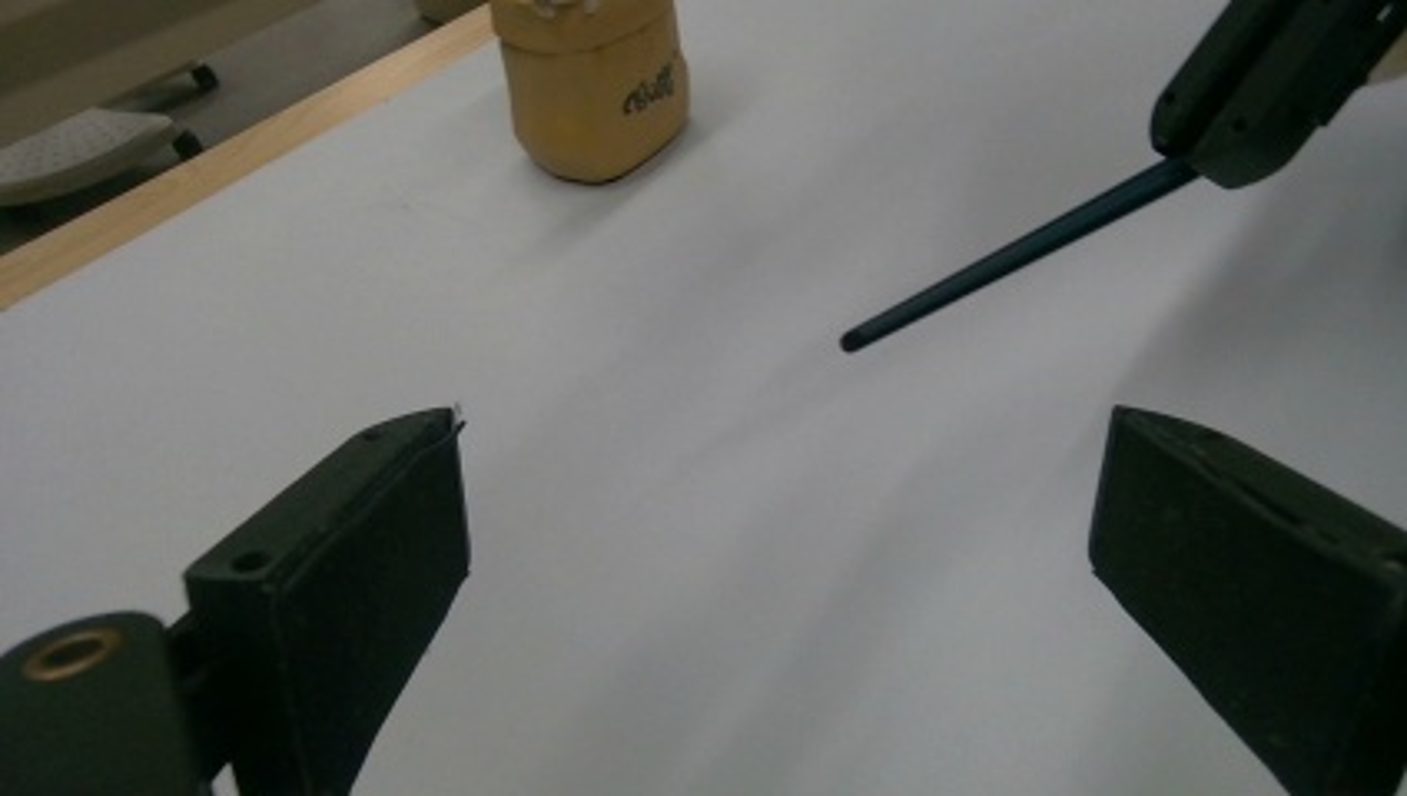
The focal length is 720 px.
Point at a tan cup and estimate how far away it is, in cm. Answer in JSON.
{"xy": [598, 84], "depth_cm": 29.1}
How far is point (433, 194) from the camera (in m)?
0.337
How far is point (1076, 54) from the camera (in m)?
0.347
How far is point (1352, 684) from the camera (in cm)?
6.1
